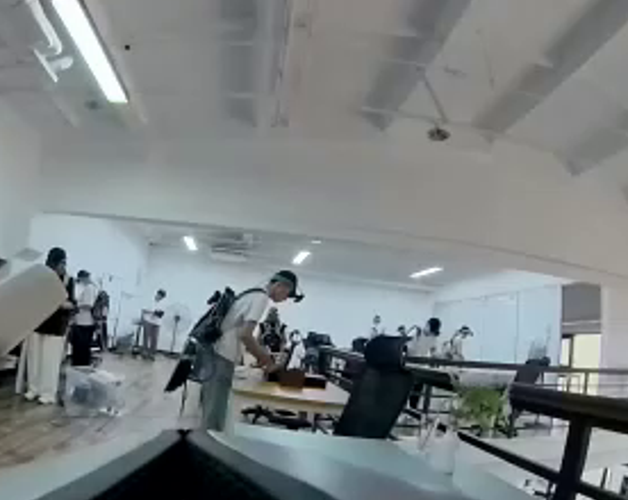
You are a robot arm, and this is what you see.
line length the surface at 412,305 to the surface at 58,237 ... 533 cm
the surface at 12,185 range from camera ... 278 cm
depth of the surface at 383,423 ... 145 cm
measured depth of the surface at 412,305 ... 551 cm
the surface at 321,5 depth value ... 245 cm
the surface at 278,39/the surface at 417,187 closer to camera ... The surface at 278,39
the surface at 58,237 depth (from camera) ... 369 cm
